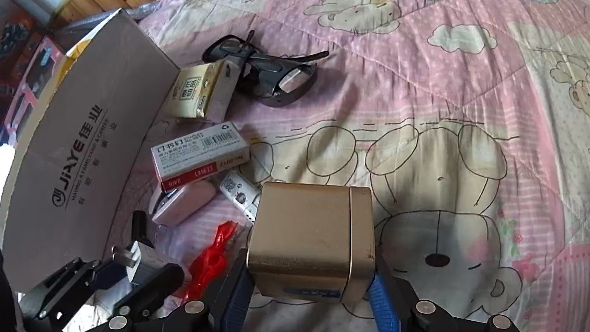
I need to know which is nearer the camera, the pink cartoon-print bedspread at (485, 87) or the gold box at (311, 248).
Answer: The nearer one is the gold box.
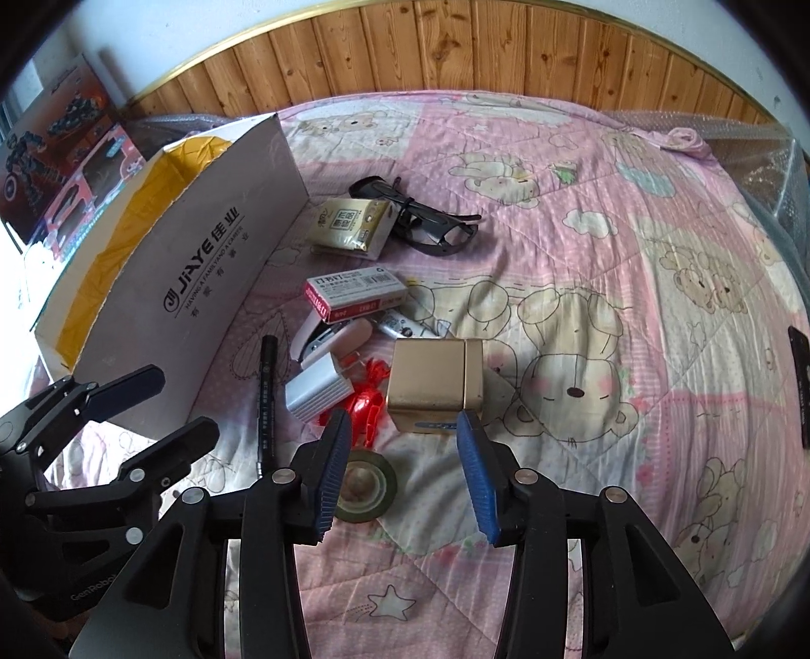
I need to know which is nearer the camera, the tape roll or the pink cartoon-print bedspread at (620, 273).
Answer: The nearer one is the tape roll.
